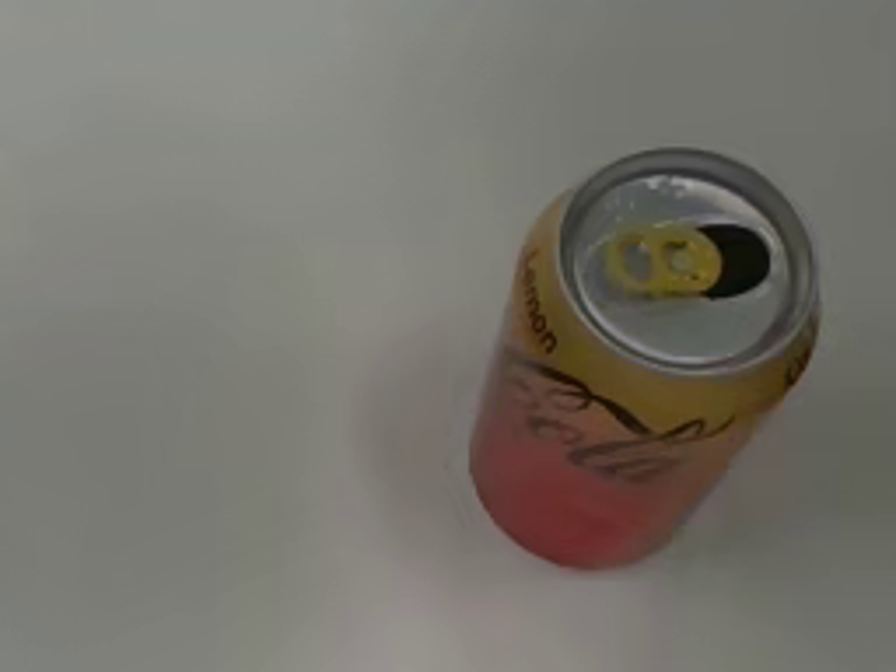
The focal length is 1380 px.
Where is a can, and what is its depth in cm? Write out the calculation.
Position in the image: (638, 334)
Opposite edges: (520, 264), (744, 443)
Span in the image = √((744 - 520)² + (443 - 264)²) = 287 px
True span ≈ 6.2 cm
Depth = focal length · true span / span in the image = 1380 · 6.2 / 287 = 29.8 cm
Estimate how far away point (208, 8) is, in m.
0.46
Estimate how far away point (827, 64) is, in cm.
44.6
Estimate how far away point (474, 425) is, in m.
0.38
